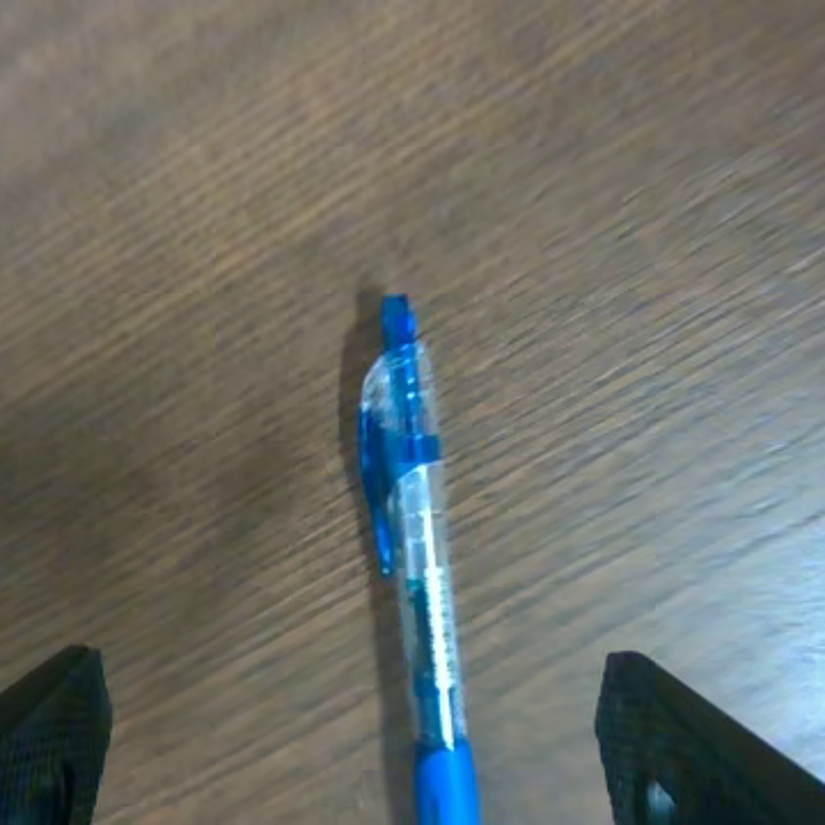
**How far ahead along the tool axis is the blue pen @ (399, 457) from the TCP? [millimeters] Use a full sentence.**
The approach depth from the fingertips to the blue pen @ (399, 457) is about 55 millimeters.

